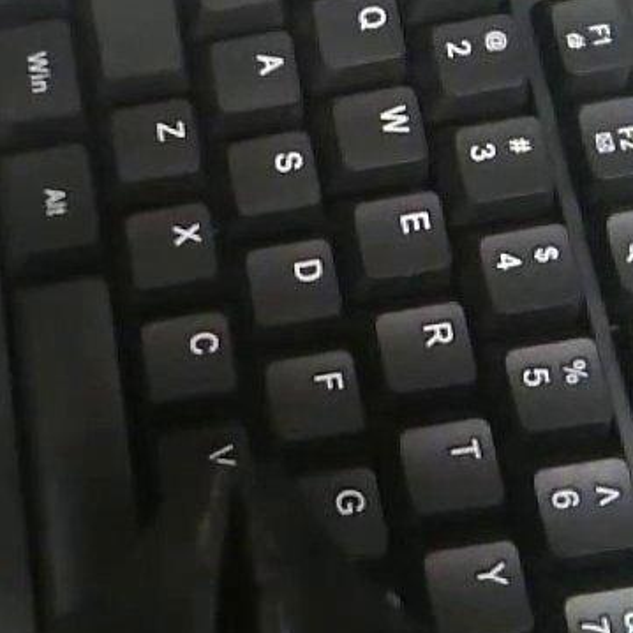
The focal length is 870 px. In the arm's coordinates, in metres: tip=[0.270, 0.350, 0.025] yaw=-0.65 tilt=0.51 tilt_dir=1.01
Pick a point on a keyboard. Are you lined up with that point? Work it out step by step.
Keyboard: at (378, 215)
Going straight down, the gripper lands at: (235, 555)
Offset right in the picture ≈ 0.023 m
Offset up in the picture ≈ 0.057 m
Picture right, in the arm's axes = (cos(yaw), sin(yaw)) = (cos(-0.65), sin(-0.65)) = (0.796, -0.605)
Picture up, in the arm's axes = (-sin(yaw), cos(yaw)) = (0.605, 0.796)
Move = offset right * picture right + offset up * picture up = 0.023 * (0.796, -0.605) + 0.057 * (0.605, 0.796) = (0.053, 0.031) m
New position = tip + move = (0.270, 0.350) + (0.053, 0.031) = (0.323, 0.381) m
Length of the move = sqrt(0.053^2 + 0.031^2) = 0.061 m
Lined up (within 0.02 m)? 0.061 >= 0.02, so no
